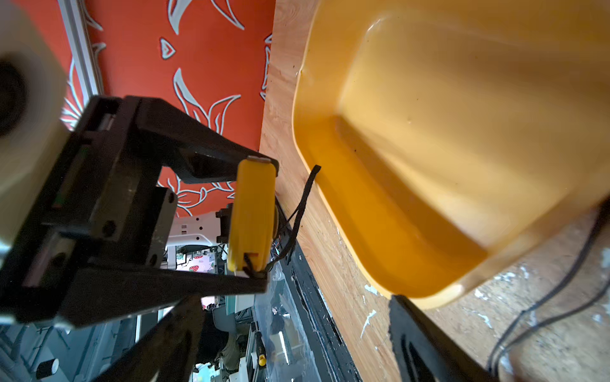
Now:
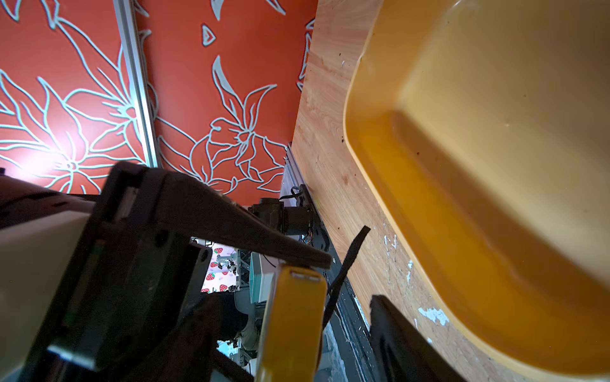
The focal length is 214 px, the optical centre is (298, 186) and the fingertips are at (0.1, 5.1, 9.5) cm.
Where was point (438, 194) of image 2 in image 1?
[370, 183]
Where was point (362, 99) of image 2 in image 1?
[307, 105]
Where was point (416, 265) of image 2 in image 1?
[350, 247]
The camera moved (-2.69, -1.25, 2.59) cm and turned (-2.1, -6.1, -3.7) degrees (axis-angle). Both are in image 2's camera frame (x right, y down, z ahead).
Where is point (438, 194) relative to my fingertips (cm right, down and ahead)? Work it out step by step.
Match in image 1: (370, 183)
Lens distortion: small
Corrected for the turn = (370, 183) rotated by (2.1, 6.1, 3.7) degrees = (397, 180)
Shift in x = 397 - 438 = -41 px
Pixels from centre = 397 - 298 = 99 px
Depth = (focal length * move right - pixels from centre * move ahead) / shift = (214 * (-2.69) - 99 * 2.59) / (-41) = (-575.66 - 256.41) / (-41) = -832.07 / (-41) = 20.3 cm
Right of the camera = (x - centre x) * depth / focal length = (438 - 298) * 20.3 / 214 = 13.3 cm
Down from the camera = (y - centre y) * depth / focal length = (194 - 186) * 20.3 / 214 = 0.8 cm
From the fingertips = (right, down, depth) - fingertips = (13.3, 0.8, 20.3) - (0.1, 5.1, 9.5) = (13.2, -4.3, 10.8) cm
If I closed now, would that point be between the fingertips? no
